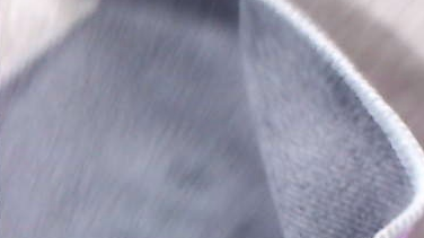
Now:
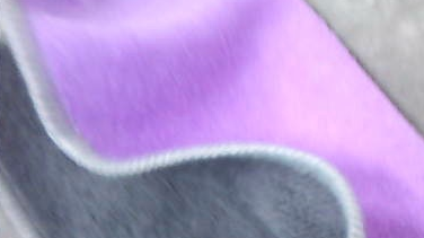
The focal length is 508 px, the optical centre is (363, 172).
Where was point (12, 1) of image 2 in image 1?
out of view
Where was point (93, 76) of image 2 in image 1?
out of view
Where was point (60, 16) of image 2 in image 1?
out of view
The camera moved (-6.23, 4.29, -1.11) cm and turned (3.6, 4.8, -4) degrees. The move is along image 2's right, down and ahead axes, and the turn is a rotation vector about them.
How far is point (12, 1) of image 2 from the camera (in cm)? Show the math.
In image 1: out of view, so can't triangulate
Depth ≈ 19.1 cm
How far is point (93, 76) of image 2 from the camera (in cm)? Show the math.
In image 1: out of view, so can't triangulate
Depth ≈ 18.4 cm
